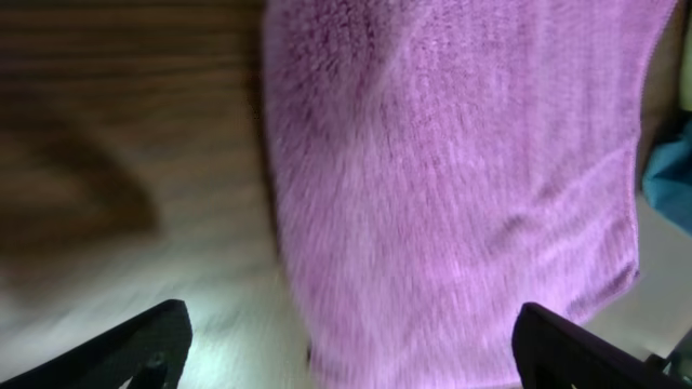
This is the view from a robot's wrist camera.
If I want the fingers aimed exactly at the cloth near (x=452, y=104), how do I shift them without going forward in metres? right 0.050 m / up 0.038 m
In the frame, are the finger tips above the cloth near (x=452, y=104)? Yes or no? no
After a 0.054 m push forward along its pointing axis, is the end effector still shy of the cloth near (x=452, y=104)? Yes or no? yes
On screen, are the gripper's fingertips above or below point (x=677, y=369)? above
